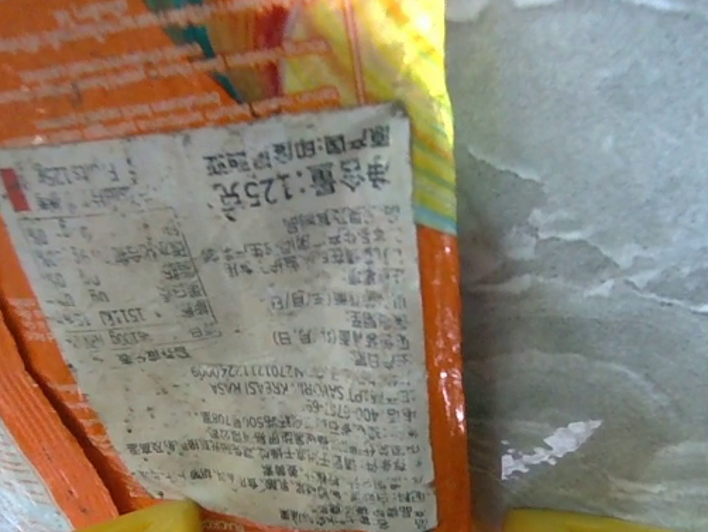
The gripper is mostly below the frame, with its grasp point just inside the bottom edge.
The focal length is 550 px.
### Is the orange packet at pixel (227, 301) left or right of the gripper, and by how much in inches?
left: 0.7

